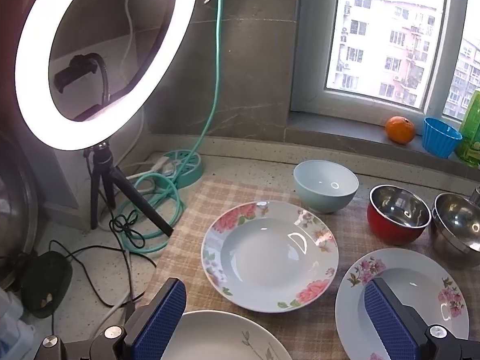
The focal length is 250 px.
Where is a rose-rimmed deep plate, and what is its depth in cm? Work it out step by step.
Location: (269, 257)
Edges: (201, 256), (338, 256)
Size in the image = 338 - 201 = 137 px
True size ≈ 17.5 cm
Depth = focal length · true size / size in the image = 250 · 17.5 / 137 = 31.9 cm
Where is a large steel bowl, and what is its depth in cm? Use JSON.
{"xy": [460, 215], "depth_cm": 36.5}
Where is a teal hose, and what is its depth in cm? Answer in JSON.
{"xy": [156, 195], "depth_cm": 47.0}
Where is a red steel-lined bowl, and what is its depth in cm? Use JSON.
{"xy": [391, 210], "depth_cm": 40.2}
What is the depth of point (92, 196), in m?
0.331
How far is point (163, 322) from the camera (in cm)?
8.5
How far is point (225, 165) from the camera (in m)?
0.562
